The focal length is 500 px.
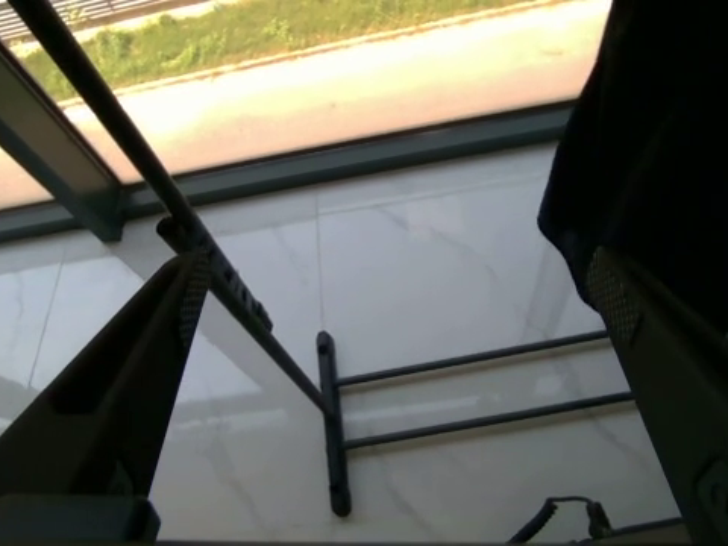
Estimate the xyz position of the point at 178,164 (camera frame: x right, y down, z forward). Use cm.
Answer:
(-44.5, -26.1, 118.5)

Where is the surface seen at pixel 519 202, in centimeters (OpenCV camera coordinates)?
(32.0, -14.5, 102.7)

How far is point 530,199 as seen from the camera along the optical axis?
40.60 inches

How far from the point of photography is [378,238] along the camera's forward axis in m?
1.042

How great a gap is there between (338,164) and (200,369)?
0.516 metres

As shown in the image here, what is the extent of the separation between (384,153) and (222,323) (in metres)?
0.496

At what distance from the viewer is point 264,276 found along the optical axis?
1041 millimetres

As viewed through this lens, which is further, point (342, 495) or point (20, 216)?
point (20, 216)

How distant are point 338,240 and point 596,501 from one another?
66.2 centimetres

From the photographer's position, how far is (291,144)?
1.162 metres

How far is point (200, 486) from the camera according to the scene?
0.888 metres

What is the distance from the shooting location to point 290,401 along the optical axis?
0.939 meters

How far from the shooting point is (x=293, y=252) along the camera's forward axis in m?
1.057

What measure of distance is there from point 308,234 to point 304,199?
0.089 m

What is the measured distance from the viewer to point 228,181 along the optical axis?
1.118 metres

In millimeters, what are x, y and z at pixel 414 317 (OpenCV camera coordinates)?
(98, 86, 961)

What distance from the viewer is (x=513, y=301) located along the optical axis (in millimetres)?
948

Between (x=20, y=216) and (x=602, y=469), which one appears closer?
(x=602, y=469)

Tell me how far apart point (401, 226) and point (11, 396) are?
34.34 inches

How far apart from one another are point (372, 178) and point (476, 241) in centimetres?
27.2
